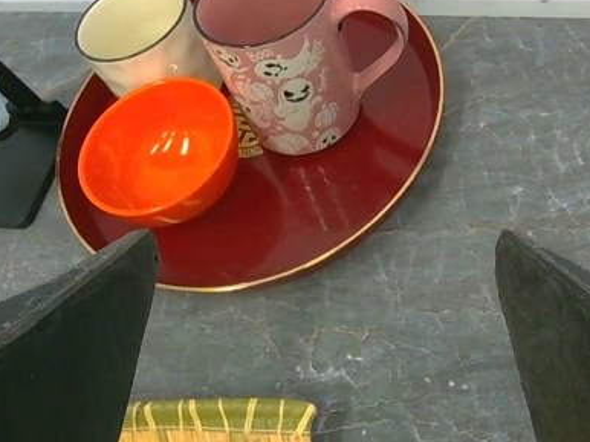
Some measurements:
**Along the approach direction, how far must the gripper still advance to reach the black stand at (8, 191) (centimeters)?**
Roughly 21.5 cm ahead of the tips.

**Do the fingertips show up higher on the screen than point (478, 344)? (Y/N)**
Y.

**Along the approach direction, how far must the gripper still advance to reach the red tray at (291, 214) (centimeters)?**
Roughly 15.8 cm ahead of the tips.

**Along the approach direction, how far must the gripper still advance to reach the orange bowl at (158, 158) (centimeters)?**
Roughly 19.9 cm ahead of the tips.

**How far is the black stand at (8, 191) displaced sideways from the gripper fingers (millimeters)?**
Roughly 259 mm to the left for the black stand at (8, 191).

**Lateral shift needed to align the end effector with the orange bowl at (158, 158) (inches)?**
Approximately 4.8 in to the left.

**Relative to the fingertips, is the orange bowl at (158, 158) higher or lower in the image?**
The orange bowl at (158, 158) is higher in the image.

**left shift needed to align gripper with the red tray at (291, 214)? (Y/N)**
Y.

